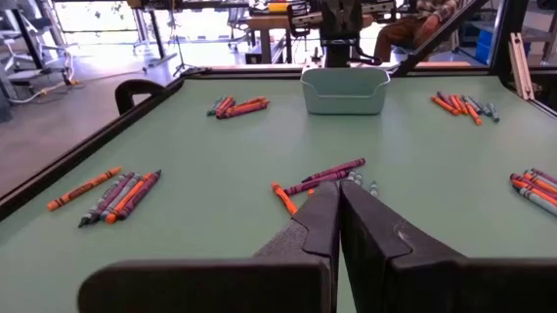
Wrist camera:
**To stop the purple crayon at [359, 162] from being pushed sideways into the orange crayon at [55, 205], which side of the purple crayon at [359, 162] should a stopper go on, left or right, as the camera sees it?**
left

**With pixel columns counted from the left edge, is the centre column minus the orange crayon at [55, 205]'s column positive or negative?**
positive

